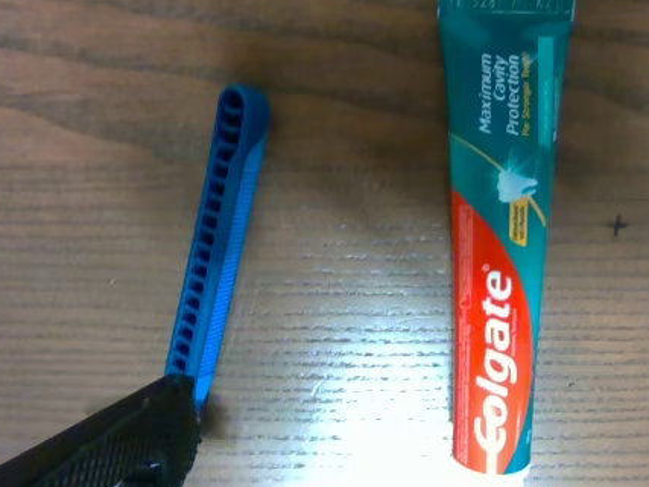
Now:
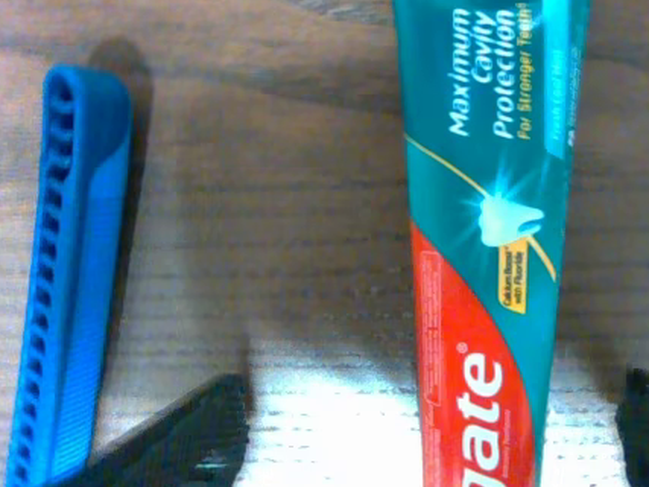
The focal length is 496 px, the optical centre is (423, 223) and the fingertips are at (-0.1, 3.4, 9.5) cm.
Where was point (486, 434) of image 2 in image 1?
[501, 325]
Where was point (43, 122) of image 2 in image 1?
[216, 121]
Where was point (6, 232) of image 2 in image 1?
[172, 197]
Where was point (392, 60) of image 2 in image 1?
[440, 84]
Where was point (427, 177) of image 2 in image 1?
[463, 158]
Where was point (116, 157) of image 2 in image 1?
[259, 145]
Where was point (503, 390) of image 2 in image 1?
[512, 295]
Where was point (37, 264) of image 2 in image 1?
[202, 216]
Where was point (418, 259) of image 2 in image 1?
[457, 211]
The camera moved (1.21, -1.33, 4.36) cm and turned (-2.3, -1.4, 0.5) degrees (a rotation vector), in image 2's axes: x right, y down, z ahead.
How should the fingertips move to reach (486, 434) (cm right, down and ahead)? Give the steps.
Match in image 1: (501, 325)
Lens distortion: small
Corrected for the turn = (501, 325) rotated by (2.3, 1.4, -0.5) degrees = (514, 304)
Disparity in y = 304 - 434 = -130 px
Pixels from centre = 304 - 223 = 81 px
Depth = (focal length * move down - pixels from centre * move ahead) / disparity = (496 * (-1.33) - 81 * 4.36) / (-130) = (-659.68 - 353.16) / (-130) = -1012.84 / (-130) = 7.8 cm
Right of the camera = (x - centre x) * depth / focal length = (486 - 423) * 7.8 / 496 = 1.0 cm
Down from the camera = (y - centre y) * depth / focal length = (434 - 223) * 7.8 / 496 = 3.3 cm
From the fingertips = (right, down, depth) - fingertips = (1.0, 3.3, 7.8) - (-0.1, 3.4, 9.5) = (1.1, -0.1, -1.7) cm
Between the fingers? yes
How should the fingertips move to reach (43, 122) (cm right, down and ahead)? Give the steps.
Match in image 1: (216, 121)
Lens distortion: small
Corrected for the turn = (216, 121) rotated by (2.3, 1.4, -0.5) degrees = (227, 103)
Disparity in x = 227 - 43 = 184 px
Pixels from centre = 227 - 423 = -196 px
Depth = (focal length * move right - pixels from centre * move ahead) / disparity = (496 * 1.21 - (-196) * 4.36) / 184 = (600.16 - (-854.56)) / 184 = 1454.72 / 184 = 7.9 cm
Right of the camera = (x - centre x) * depth / focal length = (43 - 423) * 7.9 / 496 = -6.1 cm
Down from the camera = (y - centre y) * depth / focal length = (122 - 223) * 7.9 / 496 = -1.6 cm
From the fingertips = (right, down, depth) - fingertips = (-6.1, -1.6, 7.9) - (-0.1, 3.4, 9.5) = (-6.0, -5.0, -1.6) cm
Between the fingers? no
